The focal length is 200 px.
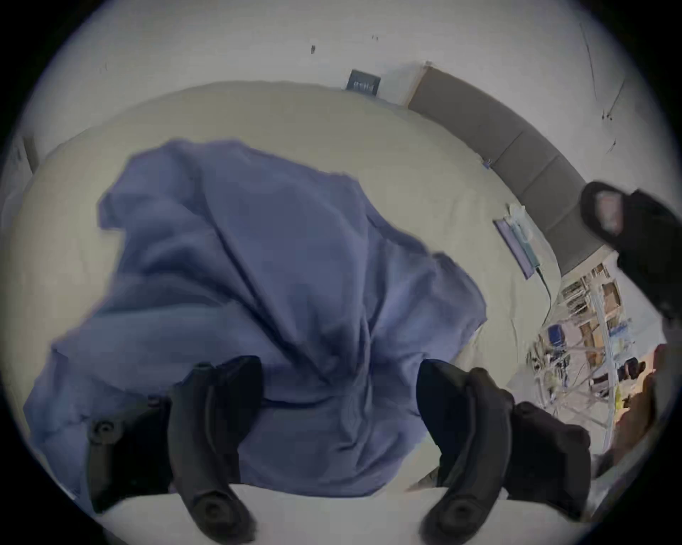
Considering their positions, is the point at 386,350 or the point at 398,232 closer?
the point at 386,350

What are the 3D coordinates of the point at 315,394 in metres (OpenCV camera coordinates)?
(-0.019, 0.092, 0.134)

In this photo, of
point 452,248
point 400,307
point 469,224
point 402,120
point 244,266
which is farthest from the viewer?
point 402,120

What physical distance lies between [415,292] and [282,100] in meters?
0.587

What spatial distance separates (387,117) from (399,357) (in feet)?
2.339

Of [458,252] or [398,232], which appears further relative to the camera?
[458,252]

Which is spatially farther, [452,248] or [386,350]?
[452,248]

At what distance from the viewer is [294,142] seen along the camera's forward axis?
0.922 ft

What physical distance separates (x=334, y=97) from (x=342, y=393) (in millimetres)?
827

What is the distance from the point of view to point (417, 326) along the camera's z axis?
171 mm

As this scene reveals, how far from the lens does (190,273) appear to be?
14.1 centimetres

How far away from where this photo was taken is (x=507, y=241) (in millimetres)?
371

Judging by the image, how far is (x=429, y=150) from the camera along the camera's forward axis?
463 mm

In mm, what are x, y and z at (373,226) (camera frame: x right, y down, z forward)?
(38, -55, 232)

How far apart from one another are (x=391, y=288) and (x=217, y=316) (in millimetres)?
150

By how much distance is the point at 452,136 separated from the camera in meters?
0.639

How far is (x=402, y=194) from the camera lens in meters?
0.297

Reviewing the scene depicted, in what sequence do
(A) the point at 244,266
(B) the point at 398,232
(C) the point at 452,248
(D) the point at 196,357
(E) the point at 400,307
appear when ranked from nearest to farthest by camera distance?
(D) the point at 196,357, (A) the point at 244,266, (E) the point at 400,307, (B) the point at 398,232, (C) the point at 452,248

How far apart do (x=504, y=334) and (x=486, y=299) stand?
0.063 metres

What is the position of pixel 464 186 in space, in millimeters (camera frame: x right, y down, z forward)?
(313, -221, 420)

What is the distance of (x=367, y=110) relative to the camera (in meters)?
0.525

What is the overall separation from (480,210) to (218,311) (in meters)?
0.521

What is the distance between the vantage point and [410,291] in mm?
184
